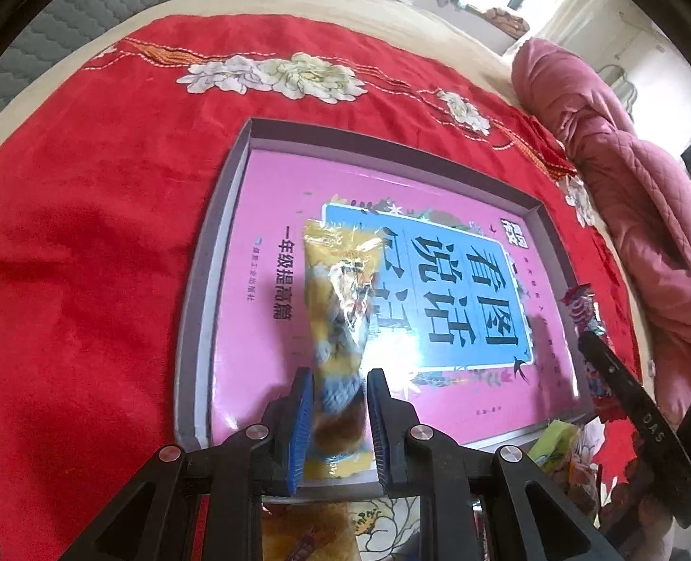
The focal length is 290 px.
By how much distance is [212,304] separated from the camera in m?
0.14

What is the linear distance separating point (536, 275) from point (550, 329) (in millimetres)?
56

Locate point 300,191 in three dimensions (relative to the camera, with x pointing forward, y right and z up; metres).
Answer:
(0.195, -0.031, 0.061)

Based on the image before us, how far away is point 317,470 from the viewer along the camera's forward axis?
0.351 ft

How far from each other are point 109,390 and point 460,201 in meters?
0.29

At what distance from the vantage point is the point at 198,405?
0.353ft

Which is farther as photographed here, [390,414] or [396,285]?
[396,285]

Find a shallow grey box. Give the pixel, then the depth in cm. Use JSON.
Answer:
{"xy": [197, 271], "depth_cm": 12.0}

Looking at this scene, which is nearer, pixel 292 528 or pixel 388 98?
pixel 292 528

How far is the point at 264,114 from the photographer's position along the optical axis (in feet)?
0.74

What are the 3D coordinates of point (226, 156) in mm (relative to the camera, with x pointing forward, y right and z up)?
(188, -86, 92)

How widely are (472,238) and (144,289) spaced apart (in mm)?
241

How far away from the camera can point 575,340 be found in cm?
20.5

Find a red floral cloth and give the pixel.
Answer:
(88, 261)

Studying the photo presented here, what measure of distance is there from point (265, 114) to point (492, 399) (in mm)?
291

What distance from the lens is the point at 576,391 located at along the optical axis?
18.8 cm

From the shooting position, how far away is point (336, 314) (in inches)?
4.11

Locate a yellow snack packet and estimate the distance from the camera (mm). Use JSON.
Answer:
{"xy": [336, 308], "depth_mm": 105}

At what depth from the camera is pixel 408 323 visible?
17.2 centimetres

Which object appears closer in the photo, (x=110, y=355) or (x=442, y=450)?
(x=442, y=450)
